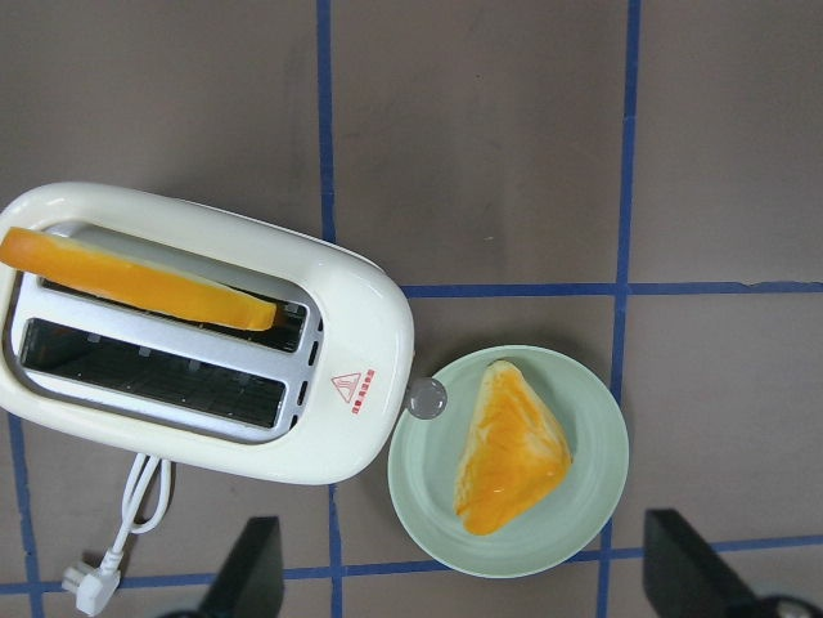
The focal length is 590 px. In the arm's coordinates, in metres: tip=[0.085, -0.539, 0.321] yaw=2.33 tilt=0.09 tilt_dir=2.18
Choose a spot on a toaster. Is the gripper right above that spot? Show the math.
Toaster: pixel (206, 334)
Where the gripper would land: (409, 384)
Offset right in the picture ~ -0.105 m
Offset up in the picture ~ 0.032 m
Picture right, in the arm's axes = (cos(yaw), sin(yaw)) = (cos(2.33), sin(2.33)) = (-0.688, 0.725)
Picture up, in the arm's axes = (-sin(yaw), cos(yaw)) = (-0.725, -0.688)
Move = offset right * picture right + offset up * picture up = -0.105 * (-0.688, 0.725) + 0.032 * (-0.725, -0.688) = (0.049, -0.098) m
Goal = tip + move = (0.085, -0.539) + (0.049, -0.098) = (0.134, -0.637) m
Distance to move = sqrt(0.049**2 + (-0.098)**2) = 0.110 m
Lined up (within 0.02 m)? 0.110 >= 0.02, so no
